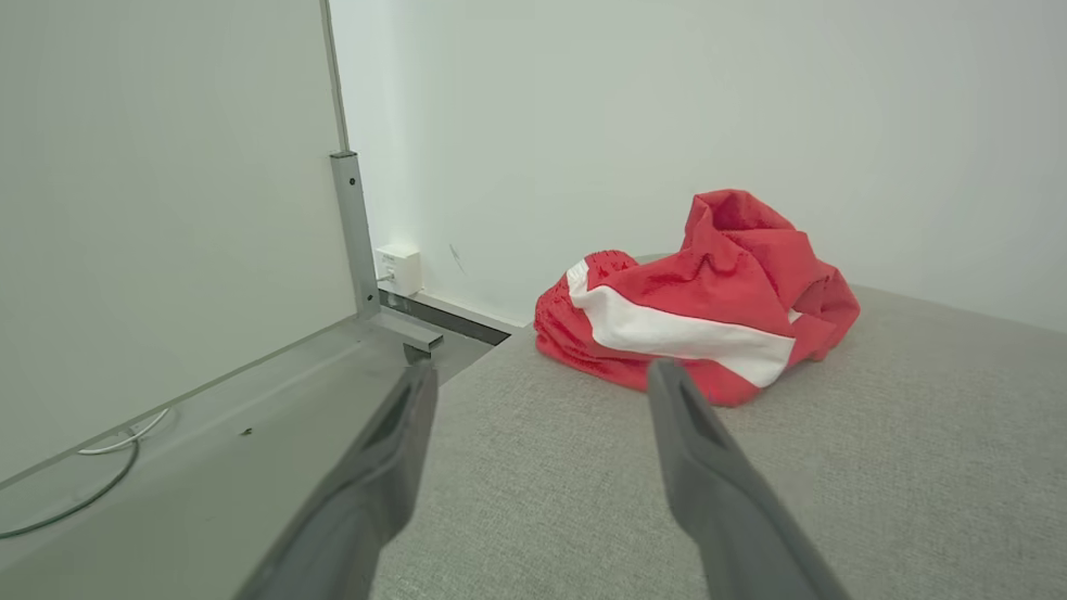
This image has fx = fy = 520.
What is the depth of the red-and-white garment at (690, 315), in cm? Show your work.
True span ≈ 16.5 cm
Edges: (590, 374), (811, 245)
Span in the image = sqrt((811 - 590)^2 + (374 - 245)^2) = 256 px
Distance = focal length * true span / span in the image = 520 * 16.5 / 256 = 33.5 cm
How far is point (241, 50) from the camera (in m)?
0.694
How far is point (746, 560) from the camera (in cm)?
6.8
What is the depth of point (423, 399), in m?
0.096
